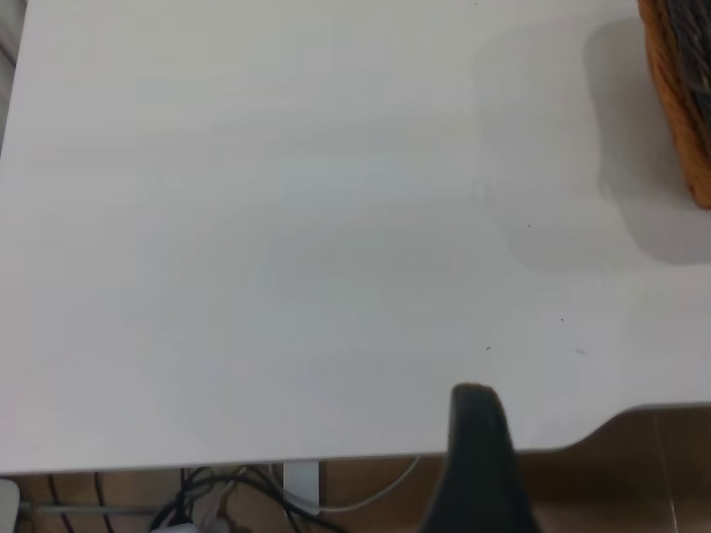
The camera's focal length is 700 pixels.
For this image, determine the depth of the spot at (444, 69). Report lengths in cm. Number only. 55.4
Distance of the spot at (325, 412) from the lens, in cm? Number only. 46.6
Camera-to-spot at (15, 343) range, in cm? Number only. 50.7
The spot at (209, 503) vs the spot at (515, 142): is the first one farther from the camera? yes
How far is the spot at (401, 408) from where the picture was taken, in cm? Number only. 46.2
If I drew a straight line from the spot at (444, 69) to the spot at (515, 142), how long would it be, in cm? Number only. 8.4
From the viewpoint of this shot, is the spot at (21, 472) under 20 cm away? no
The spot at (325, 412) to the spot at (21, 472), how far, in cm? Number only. 20.5
